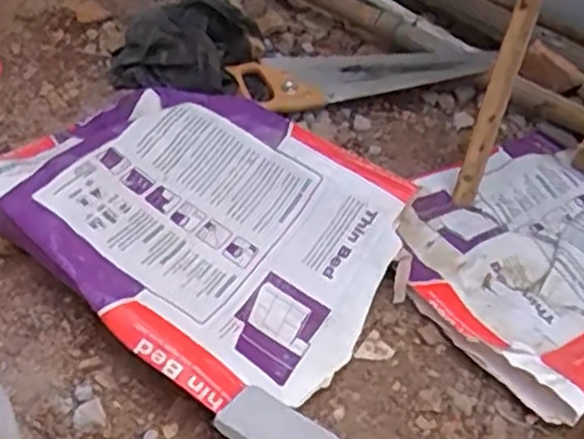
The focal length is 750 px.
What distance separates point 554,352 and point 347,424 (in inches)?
10.96

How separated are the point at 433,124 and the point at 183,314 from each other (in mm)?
559

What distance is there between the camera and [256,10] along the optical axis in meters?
1.382

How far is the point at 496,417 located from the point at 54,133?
72.6 centimetres

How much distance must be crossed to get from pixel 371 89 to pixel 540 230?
1.178 ft

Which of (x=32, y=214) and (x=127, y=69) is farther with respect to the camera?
(x=127, y=69)

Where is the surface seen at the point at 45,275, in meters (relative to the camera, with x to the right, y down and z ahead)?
(-0.313, 0.071, 0.962)

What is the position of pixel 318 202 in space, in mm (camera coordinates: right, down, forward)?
(35, -23, 1020)

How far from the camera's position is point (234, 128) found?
41.91 inches

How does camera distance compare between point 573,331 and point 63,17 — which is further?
point 63,17

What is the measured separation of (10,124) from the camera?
44.88 inches

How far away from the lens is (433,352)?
3.101ft

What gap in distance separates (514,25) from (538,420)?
0.508m

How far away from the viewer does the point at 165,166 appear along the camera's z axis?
1.029 metres

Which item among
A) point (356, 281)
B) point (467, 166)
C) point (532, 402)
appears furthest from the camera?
point (467, 166)

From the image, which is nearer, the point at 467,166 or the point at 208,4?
the point at 467,166

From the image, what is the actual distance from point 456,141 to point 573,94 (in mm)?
214

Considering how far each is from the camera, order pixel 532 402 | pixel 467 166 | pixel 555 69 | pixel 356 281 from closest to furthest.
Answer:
pixel 532 402
pixel 356 281
pixel 467 166
pixel 555 69

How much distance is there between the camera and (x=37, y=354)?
35.48 inches

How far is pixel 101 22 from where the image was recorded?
4.341 feet

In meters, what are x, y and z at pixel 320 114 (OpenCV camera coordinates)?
(0.045, -0.166, 1.193)

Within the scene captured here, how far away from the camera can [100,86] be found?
1.209 metres

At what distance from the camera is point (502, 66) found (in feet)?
3.409
